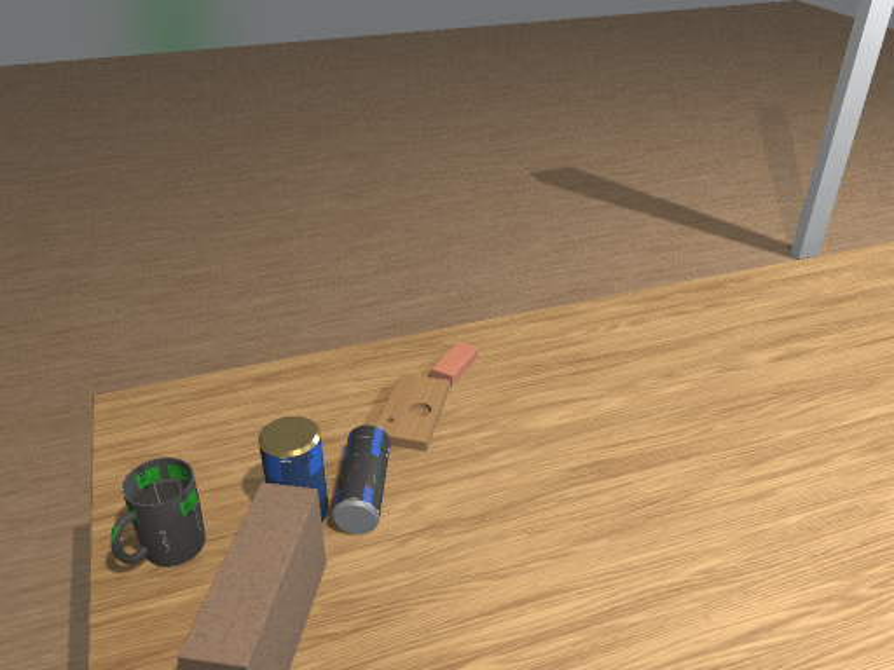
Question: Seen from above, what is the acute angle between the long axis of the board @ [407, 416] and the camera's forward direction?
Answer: 13 deg

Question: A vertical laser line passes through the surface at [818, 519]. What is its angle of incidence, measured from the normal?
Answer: 0 deg

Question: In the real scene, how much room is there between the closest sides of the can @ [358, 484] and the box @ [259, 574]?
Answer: 4.1 cm

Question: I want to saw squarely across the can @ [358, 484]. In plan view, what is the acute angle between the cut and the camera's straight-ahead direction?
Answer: 88 deg

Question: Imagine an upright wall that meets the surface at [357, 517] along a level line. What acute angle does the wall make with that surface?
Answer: 0 deg

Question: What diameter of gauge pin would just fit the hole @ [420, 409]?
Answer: 3.0 cm

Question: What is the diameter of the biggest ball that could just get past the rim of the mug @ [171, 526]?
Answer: 6.8 cm

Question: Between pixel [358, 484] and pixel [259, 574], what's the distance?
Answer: 19.8 cm

